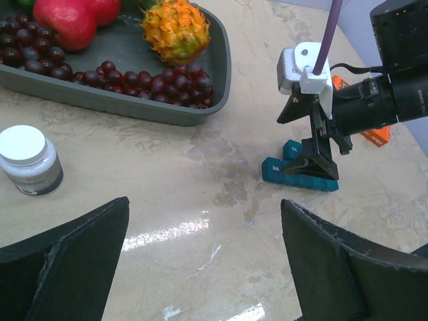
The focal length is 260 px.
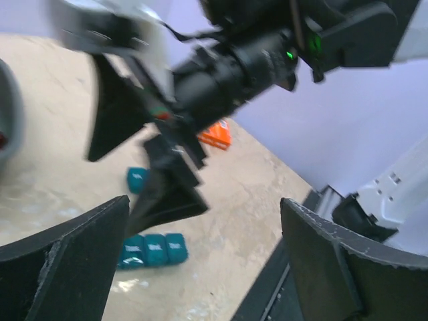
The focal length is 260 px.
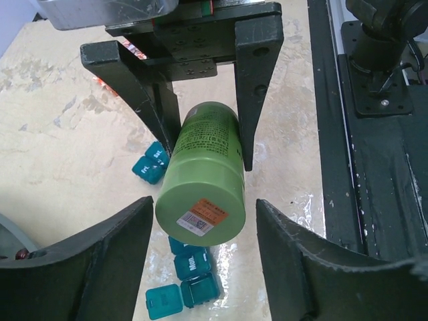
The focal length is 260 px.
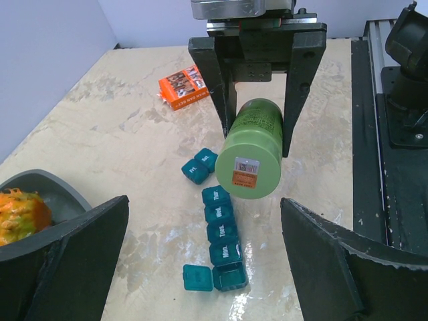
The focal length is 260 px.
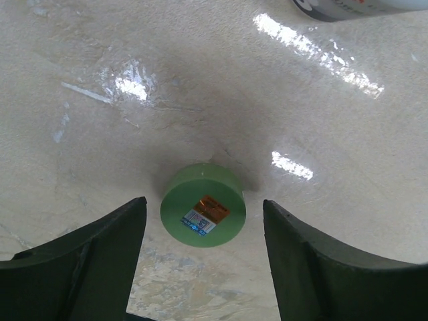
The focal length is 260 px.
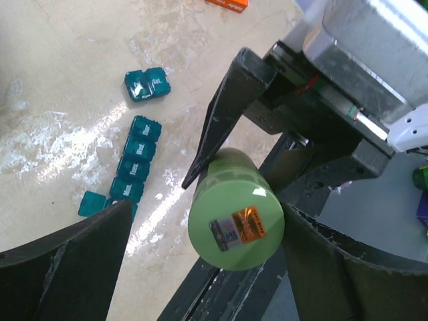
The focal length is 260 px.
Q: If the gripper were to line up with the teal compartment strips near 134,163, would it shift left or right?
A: left
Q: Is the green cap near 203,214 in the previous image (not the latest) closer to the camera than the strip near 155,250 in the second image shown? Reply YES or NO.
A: YES
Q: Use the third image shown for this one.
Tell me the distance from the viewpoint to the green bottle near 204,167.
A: approximately 0.139m
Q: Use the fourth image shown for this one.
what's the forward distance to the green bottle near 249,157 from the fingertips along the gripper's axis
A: approximately 0.047m
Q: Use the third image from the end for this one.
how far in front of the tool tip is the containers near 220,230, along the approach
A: approximately 0.081m
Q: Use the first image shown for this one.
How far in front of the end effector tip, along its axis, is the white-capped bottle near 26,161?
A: approximately 0.083m
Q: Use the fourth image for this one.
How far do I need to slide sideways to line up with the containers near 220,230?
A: 0.012m right
